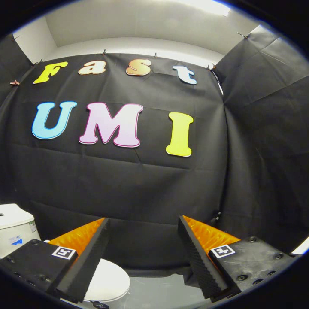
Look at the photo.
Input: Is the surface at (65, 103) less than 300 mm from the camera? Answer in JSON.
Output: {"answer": false}
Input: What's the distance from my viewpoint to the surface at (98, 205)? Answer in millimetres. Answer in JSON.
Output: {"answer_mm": 659}
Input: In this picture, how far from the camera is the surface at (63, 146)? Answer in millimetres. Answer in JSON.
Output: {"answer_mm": 706}
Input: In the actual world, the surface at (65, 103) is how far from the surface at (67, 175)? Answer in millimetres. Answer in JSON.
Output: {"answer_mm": 570}
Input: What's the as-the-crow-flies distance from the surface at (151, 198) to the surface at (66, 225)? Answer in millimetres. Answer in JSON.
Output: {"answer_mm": 538}
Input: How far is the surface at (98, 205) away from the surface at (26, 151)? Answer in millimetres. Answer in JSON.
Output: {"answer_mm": 650}
